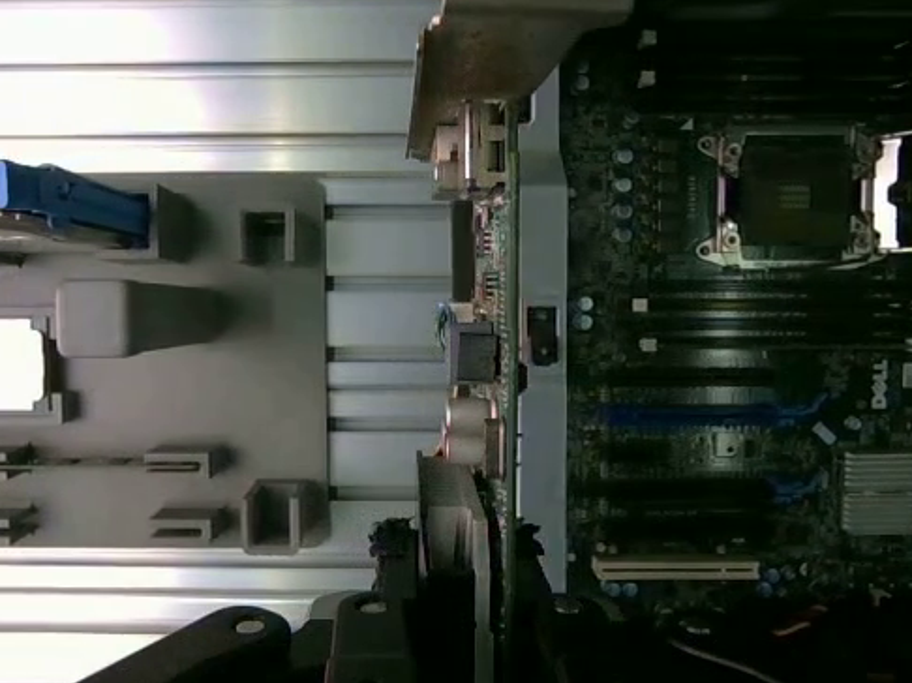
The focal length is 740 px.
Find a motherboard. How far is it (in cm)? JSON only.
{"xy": [794, 346], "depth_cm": 39.0}
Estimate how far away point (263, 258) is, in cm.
38.9
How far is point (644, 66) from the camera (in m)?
0.380
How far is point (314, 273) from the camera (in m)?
0.409
